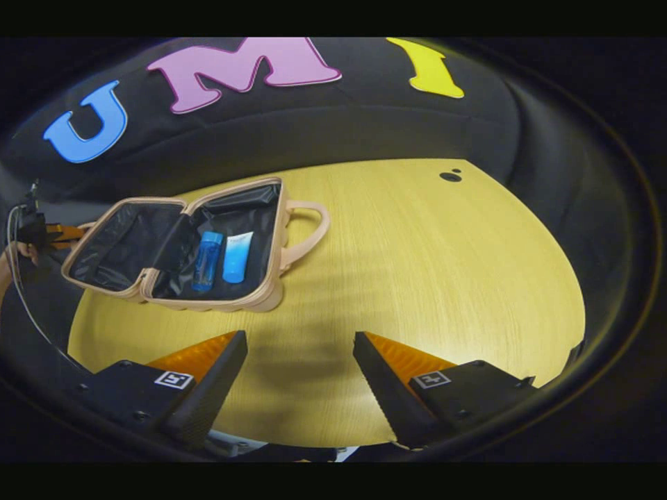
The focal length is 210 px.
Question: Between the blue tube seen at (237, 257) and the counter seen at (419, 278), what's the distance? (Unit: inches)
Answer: About 11.3 in apart.

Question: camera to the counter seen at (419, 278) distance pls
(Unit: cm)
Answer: The camera is 28.0 cm from the counter seen at (419, 278).

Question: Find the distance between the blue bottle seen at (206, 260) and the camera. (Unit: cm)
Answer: Roughly 32.2 cm.

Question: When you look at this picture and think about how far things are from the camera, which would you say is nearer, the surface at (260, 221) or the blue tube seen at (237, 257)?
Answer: The nearer one is the blue tube seen at (237, 257).

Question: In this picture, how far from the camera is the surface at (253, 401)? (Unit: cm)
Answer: 17.7 cm or so.

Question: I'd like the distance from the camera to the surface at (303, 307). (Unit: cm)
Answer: Close to 26.9 cm.

